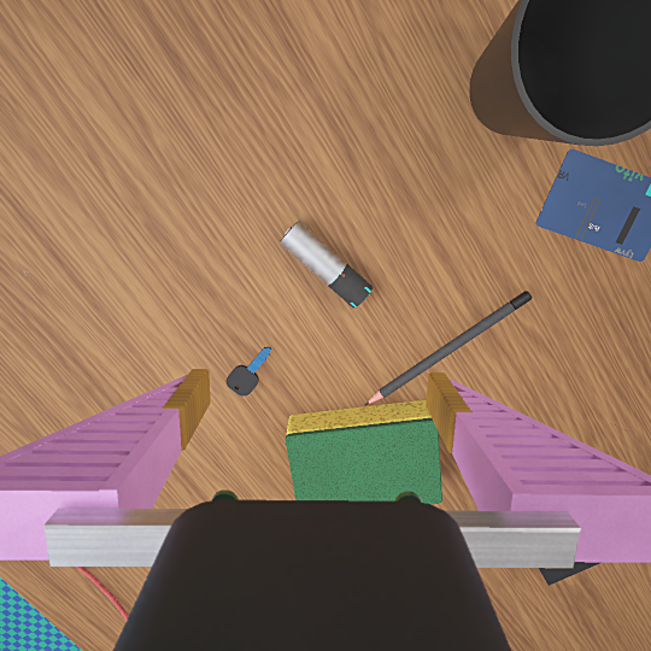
Up or down, and how much, to bring the fingers in line with the sponge at (365, 453) in the wrist camera picture?
=> 4.6 inches down
To line the hand up with the battery at (326, 264), how far left or right, and how far up or down?
=> 0.1 inches to the right, 0.8 inches up
Forward gap along the approach axis between gripper tips and the battery at (326, 264)?
=> 6.5 inches
Which is more near to the fingers, the pen at (452, 345) or the cup at (590, 68)?
=> the pen
